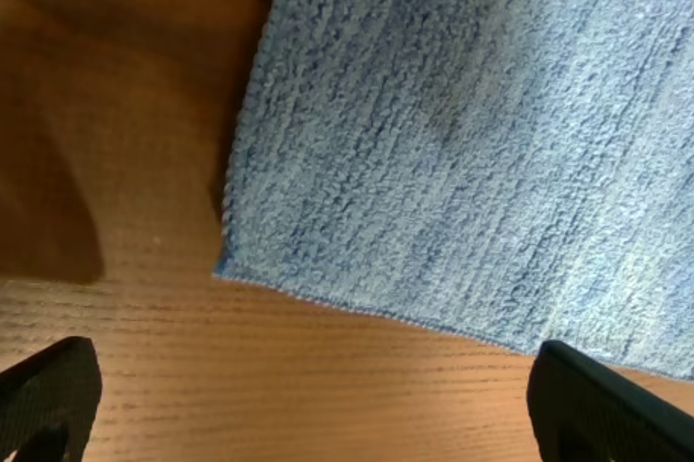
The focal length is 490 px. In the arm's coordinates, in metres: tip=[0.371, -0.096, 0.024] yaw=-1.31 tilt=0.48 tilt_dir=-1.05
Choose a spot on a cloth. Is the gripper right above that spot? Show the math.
Cloth: at (509, 165)
Where the gripper would land: (246, 282)
Error right in the picture ≈ 0.086 m
Error up in the picture ≈ 0.020 m
Picture right, in the arm's axes = (cos(yaw), sin(yaw)) = (cos(-1.31), sin(-1.31)) = (0.258, -0.966)
Picture up, in the arm's axes = (-sin(yaw), cos(yaw)) = (0.966, 0.258)
Move = error right × picture right + error up × picture up = 0.086 × (0.258, -0.966) + 0.020 × (0.966, 0.258) = (0.042, -0.078) m
Target = tip + move = (0.371, -0.096) + (0.042, -0.078) = (0.413, -0.174) m
Length of the move = √(0.042² + (-0.078)²) = 0.089 m
Lined up (within 0.02 m)? 0.089 ≥ 0.02, so no
